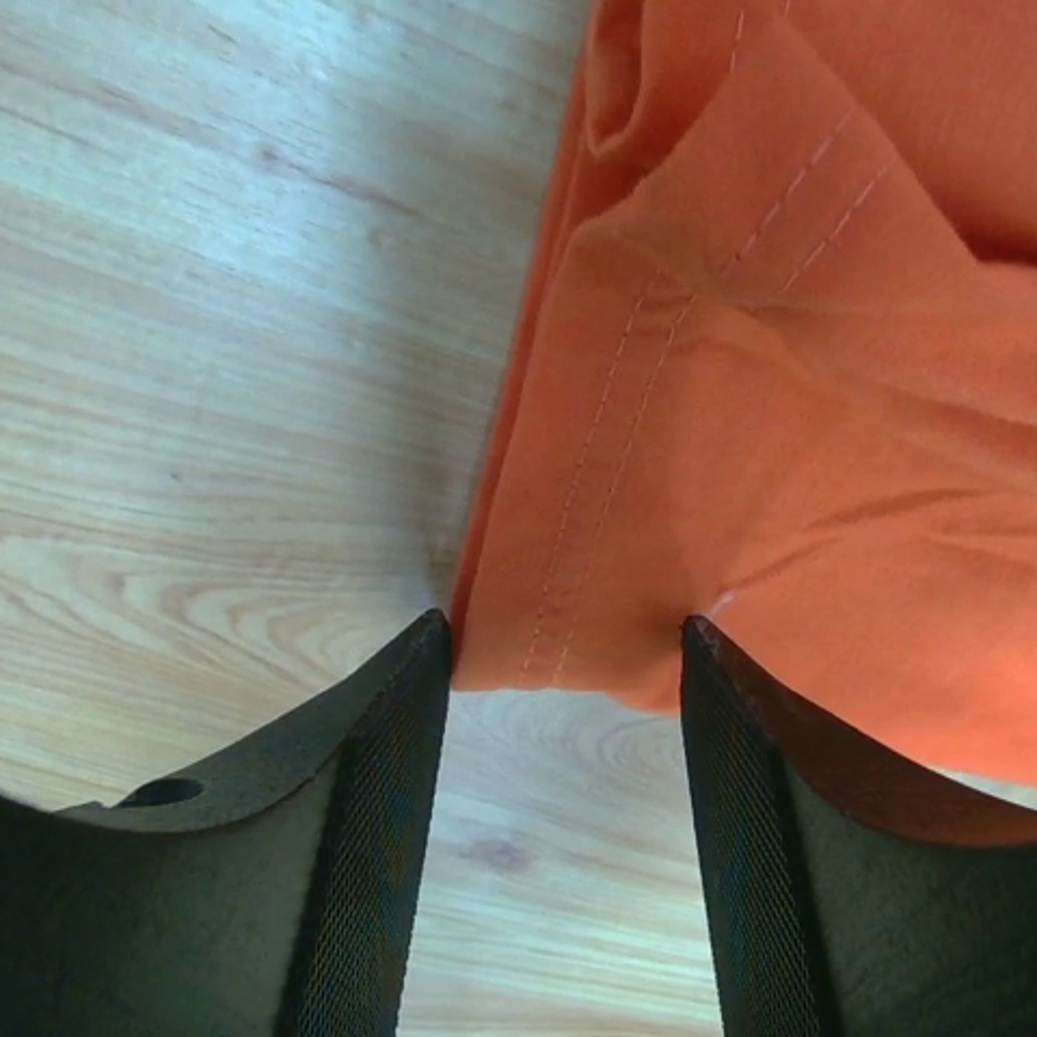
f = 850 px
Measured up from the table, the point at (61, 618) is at 0.0 centimetres.
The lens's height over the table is 11.5 centimetres.
